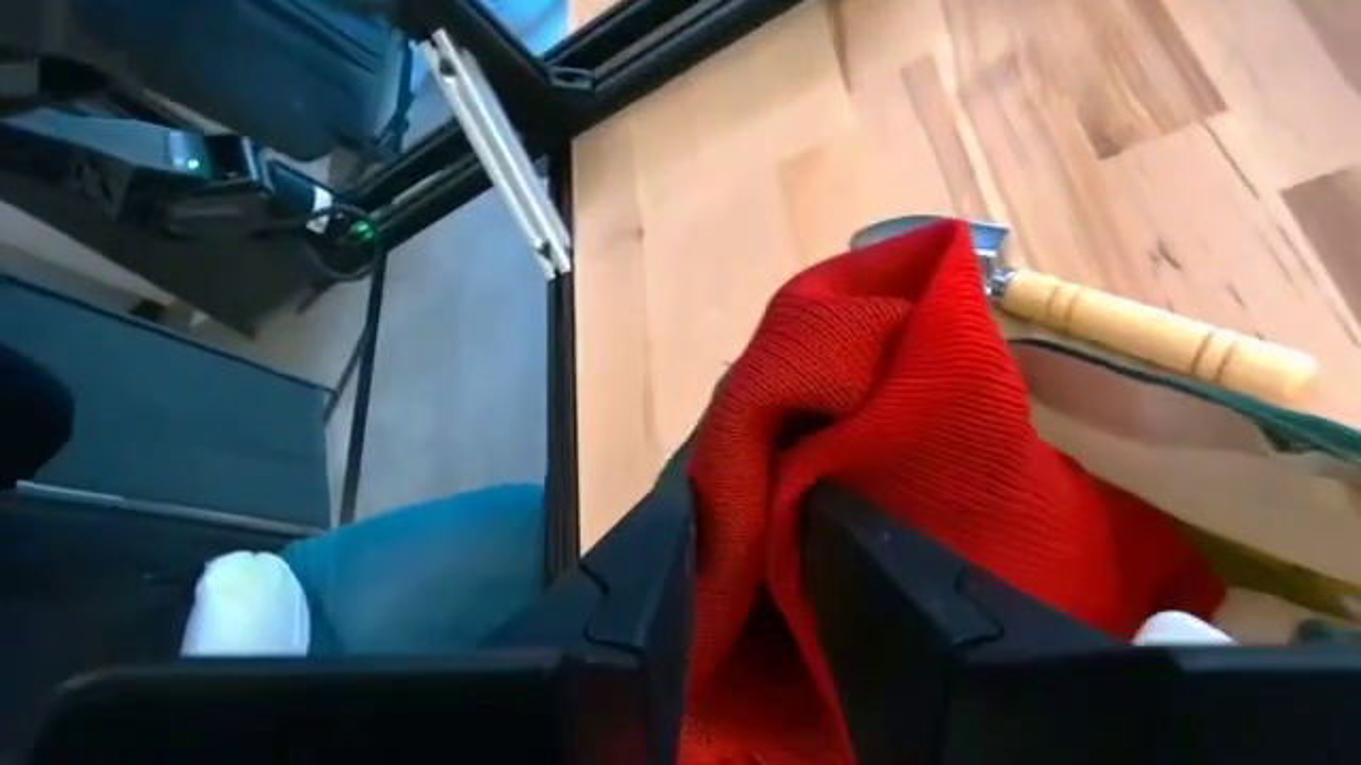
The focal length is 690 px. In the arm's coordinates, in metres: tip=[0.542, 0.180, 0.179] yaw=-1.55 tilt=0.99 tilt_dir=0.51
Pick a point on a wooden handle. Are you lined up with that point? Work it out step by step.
Wooden handle: pixel (1240, 362)
Where the gripper would land if it went straight down: (760, 499)
Error right in the picture: about 0.083 m
Error up in the picture: about 0.071 m
Picture right, in the arm's axes = (cos(yaw), sin(yaw)) = (cos(-1.55), sin(-1.55)) = (0.021, -1.000)
Picture up, in the arm's axes = (-sin(yaw), cos(yaw)) = (1.000, 0.021)
Move = error right * picture right + error up * picture up = 0.083 * (0.021, -1.000) + 0.071 * (1.000, 0.021) = (0.073, -0.082) m
Goal = tip + move = (0.542, 0.180) + (0.073, -0.082) = (0.615, 0.098) m
Distance to move = sqrt(0.073^2 + (-0.082)^2) = 0.110 m
Lined up (within 0.02 m)? 0.110 >= 0.02, so no
